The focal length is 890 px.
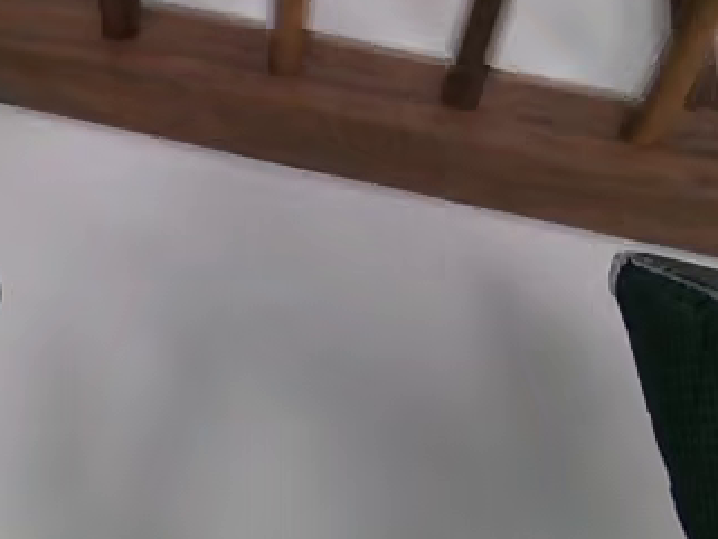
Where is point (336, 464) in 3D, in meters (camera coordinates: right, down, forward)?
(-0.004, 0.034, 0.156)

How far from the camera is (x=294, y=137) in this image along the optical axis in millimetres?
189

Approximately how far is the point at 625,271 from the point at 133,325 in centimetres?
9.4

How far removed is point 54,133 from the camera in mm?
195

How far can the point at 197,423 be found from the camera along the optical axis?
0.156 meters

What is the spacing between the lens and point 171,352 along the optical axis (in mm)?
163

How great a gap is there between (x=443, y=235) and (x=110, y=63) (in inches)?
3.17

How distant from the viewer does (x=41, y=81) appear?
0.634 ft

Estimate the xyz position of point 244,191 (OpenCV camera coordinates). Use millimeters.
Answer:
(-25, -17, 190)

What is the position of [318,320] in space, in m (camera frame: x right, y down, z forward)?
(-0.008, 0.010, 0.172)

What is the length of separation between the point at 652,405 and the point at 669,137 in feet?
0.332

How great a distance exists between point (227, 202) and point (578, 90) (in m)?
0.077

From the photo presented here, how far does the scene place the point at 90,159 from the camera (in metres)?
0.191

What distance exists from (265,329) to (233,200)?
0.111ft

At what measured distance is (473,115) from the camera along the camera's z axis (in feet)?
0.611

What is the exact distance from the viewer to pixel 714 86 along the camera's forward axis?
0.679 feet

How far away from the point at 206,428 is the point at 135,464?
14 mm

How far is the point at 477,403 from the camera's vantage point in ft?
0.538
